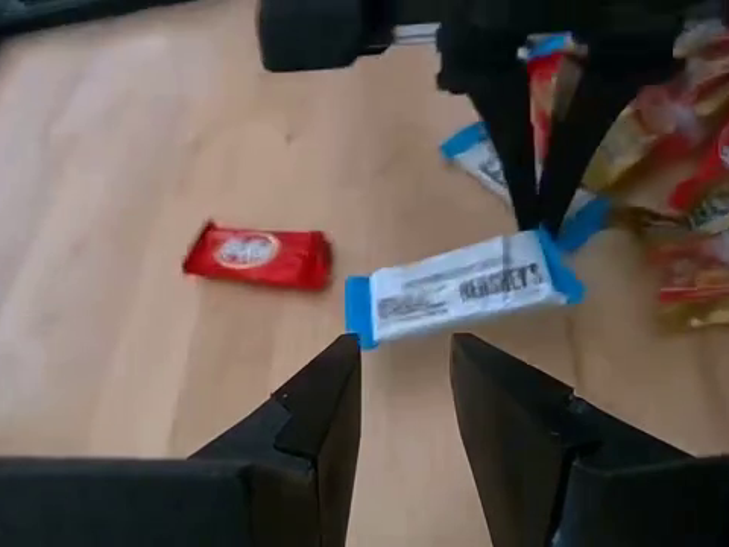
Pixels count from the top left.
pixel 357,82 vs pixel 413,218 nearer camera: pixel 413,218
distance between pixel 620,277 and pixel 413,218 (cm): 10
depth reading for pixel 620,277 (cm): 23
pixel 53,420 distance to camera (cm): 26
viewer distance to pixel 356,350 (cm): 10
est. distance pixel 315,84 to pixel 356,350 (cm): 29
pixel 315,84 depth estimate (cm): 34
